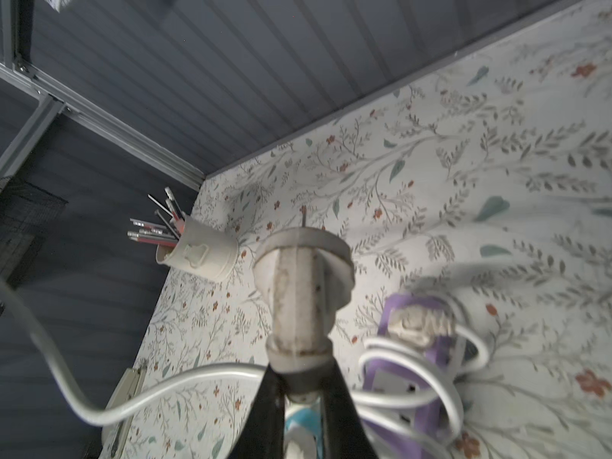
Relative to the camera, is the surface at (520, 86) nearer than the surface at (258, 413)? Write 1 for yes and 0 for no.
0
how far away is the surface at (233, 275) from the camera in this shot
Roughly 48.4 cm from the viewpoint.
What's the camera's distance to the surface at (542, 186)?
Approximately 22.0 cm.
Please tell me the depth of the surface at (488, 39) as seen from the camera.
Depth: 31.2 cm.
what's the real distance the surface at (377, 270) to the surface at (542, 186)
Estimated: 16.3 cm.
I'm checking: the surface at (595, 49) further than 10 cm from the camera? Write 1 for yes and 0 for no.
1
